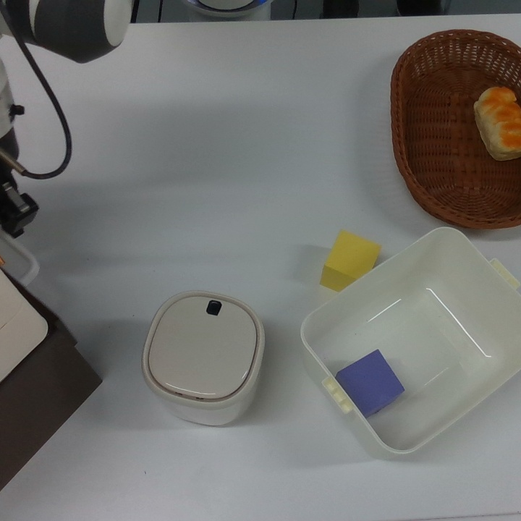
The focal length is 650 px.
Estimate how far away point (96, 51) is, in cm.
58.2
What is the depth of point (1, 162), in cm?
64.3
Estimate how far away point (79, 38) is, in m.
0.560
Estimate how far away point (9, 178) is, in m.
0.665
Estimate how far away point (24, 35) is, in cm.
57.8
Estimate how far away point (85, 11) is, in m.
0.547
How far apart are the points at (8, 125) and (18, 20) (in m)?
0.100
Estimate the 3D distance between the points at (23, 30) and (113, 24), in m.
0.080
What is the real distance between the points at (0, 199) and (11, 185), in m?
0.022
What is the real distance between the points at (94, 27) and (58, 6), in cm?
3.2
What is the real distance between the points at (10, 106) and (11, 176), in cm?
8.6
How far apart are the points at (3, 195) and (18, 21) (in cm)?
18.8
